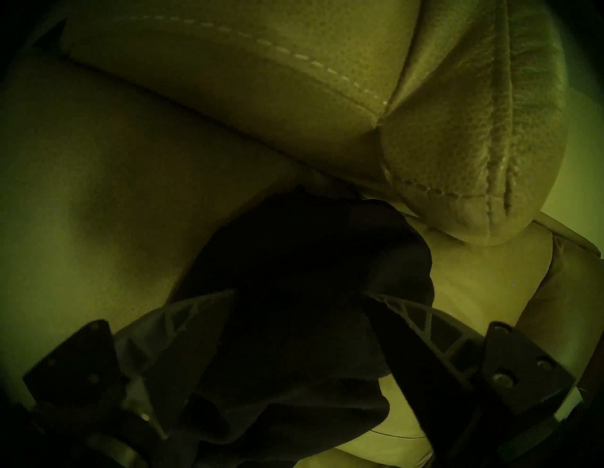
[request] What's the range from the camera to pixel (134, 170)? Round it. Say it as you would aloud.
[reply] Four inches.
[request] How much distance lies between pixel (199, 336) and pixel (134, 170), point to point? Round it. Say it as you would aloud.
[reply] Three inches.
[request] From where this photo was taken, how far away is pixel (205, 438)? Round it. Say it as you would aloud.
[reply] Four inches.
[request] distance from camera to pixel (112, 146)? Round it. Say it as you would aloud.
[reply] Three inches.
[request] From the camera's point of view, which is nearer: pixel (185, 364) or pixel (254, 369)?
[reply] Pixel (185, 364).
[request] Depth of pixel (199, 336) from the viewer? Round it. Say it as you would aloud.
[reply] Three inches.
